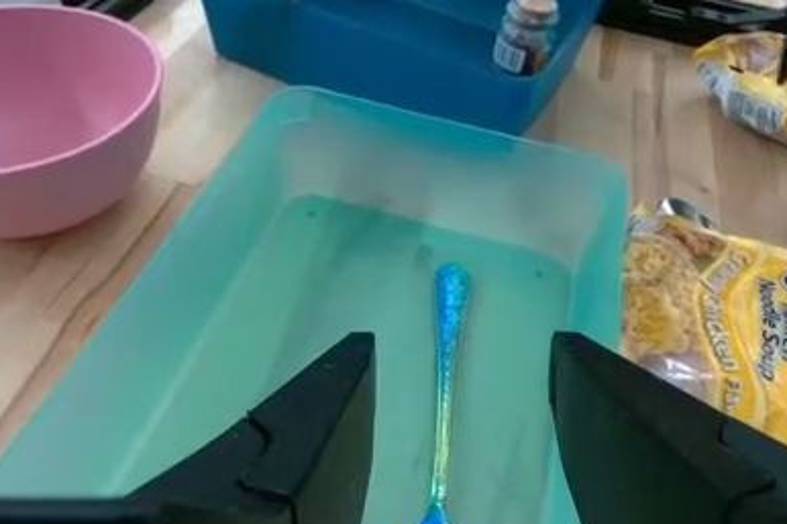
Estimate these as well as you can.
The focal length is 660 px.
if the hand moves 60 millimeters straight ahead, does it still fall short of the iridescent spoon near (445, 461)
yes
In the direction the gripper is pointing, how far off is the green tray near (300, 296), in mm?
210 millimeters
How much left-right adjustment before the fingers are lined up with the green tray near (300, 296), in mm?
65 millimeters left
Find how much the iridescent spoon near (445, 461) is above or below the end effector axis, per the wrist camera. (Unit: mm)
128 millimeters down
